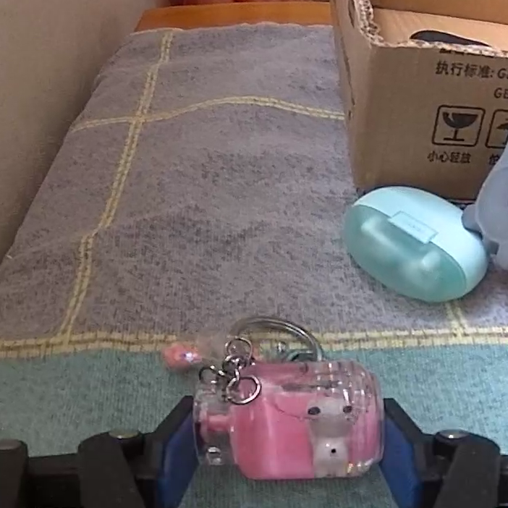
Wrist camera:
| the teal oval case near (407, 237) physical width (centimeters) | 5.8 |
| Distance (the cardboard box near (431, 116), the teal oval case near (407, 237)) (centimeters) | 5.1 |
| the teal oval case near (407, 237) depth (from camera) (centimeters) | 19.5 |
